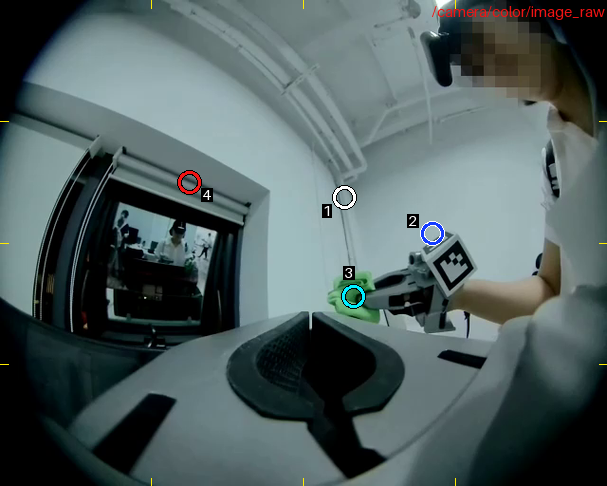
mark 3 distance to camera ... 0.2 m
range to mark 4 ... 0.5 m
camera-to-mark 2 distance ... 1.3 m
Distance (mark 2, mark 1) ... 1.1 m
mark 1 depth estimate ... 1.7 m
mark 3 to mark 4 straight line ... 0.8 m
